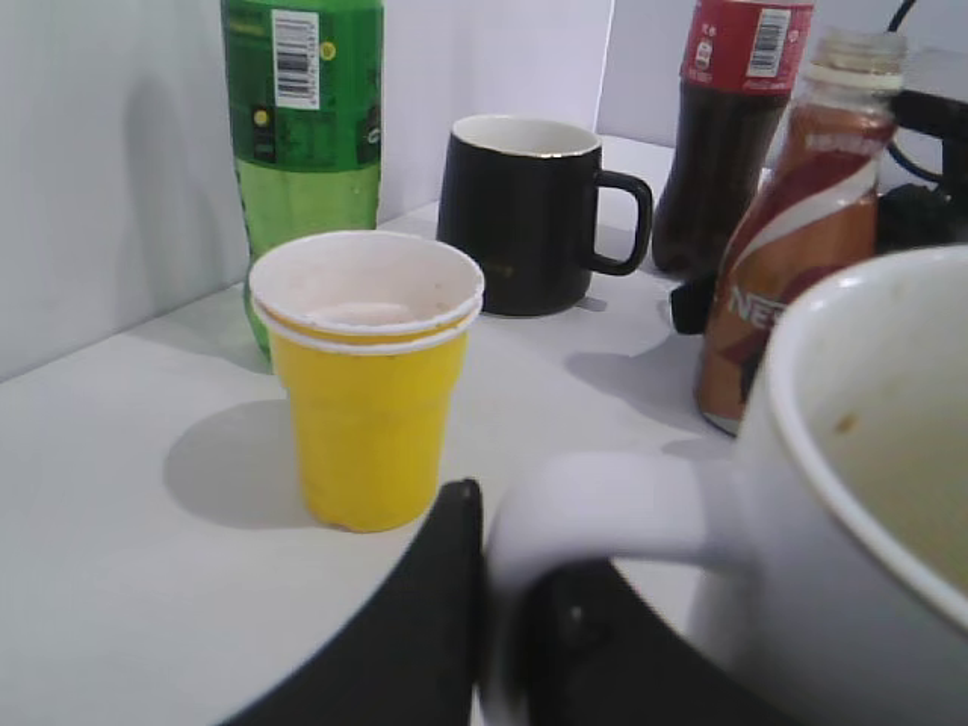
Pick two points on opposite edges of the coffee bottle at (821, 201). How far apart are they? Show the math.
Real size ≈ 15.9 cm
Endpoints: (722, 427), (895, 35)
Size in pixels = √((895 - 722)² + (427 - 35)²) = 428 px
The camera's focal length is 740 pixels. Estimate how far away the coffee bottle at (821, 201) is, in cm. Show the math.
Distance = focal length × real size / size in pixels = 740 × 15.9 / 428 = 27.5 cm
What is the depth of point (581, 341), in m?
0.380
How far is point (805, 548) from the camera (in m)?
0.072
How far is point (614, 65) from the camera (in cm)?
74.2
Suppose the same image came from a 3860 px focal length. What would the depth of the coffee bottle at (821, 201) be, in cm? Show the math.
Distance = focal length × real size / size in pixels = 3860 × 15.9 / 428 = 143.4 cm
